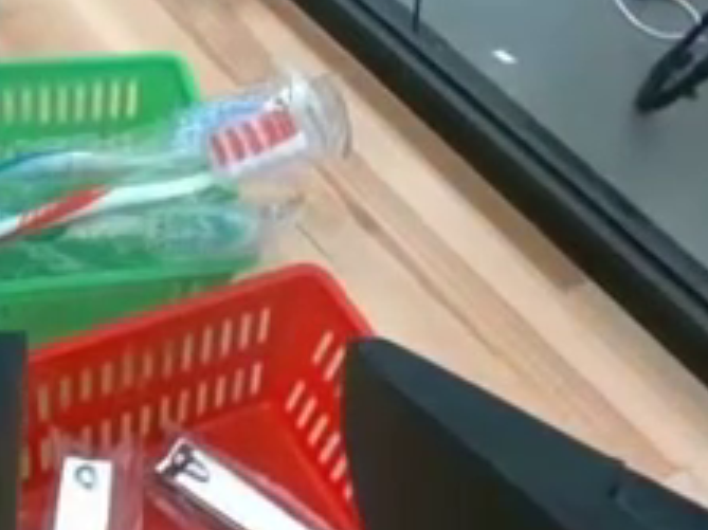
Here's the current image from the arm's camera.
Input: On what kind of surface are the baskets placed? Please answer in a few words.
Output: A light wooden surface
Input: Which is the far one, point <392, 284> or point <173, 268>?
Output: Point <392, 284>.
Input: Point <246, 36> or point <449, 430>, farther from camera?
Output: Point <246, 36>.
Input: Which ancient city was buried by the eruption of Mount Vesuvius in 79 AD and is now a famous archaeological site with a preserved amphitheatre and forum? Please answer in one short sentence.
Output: The city was Pompeii.
Input: How far would I have to move to get from point <525, 306> to the red plastic basket at <198, 366> in a straight line?
Output: 0.155 meters.
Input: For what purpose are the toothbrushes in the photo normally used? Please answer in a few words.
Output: Cleaning teeth
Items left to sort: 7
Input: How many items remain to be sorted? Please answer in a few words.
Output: 7 items
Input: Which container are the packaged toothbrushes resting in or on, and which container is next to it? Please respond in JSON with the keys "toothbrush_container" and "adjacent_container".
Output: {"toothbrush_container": "green basket", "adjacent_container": "red basket"}
Input: Give me the depth of the red plastic basket at <198, 366>.
Output: 0.328 meters.
